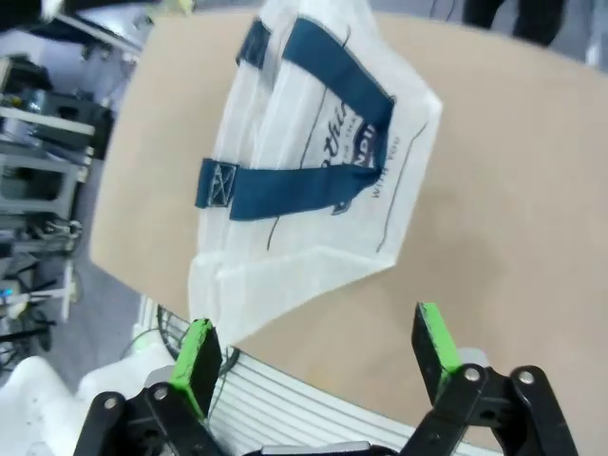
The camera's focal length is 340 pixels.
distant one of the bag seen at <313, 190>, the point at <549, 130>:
The point at <549, 130>.
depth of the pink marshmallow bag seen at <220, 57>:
Not in frame.
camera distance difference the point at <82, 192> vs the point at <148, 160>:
36.1 inches.
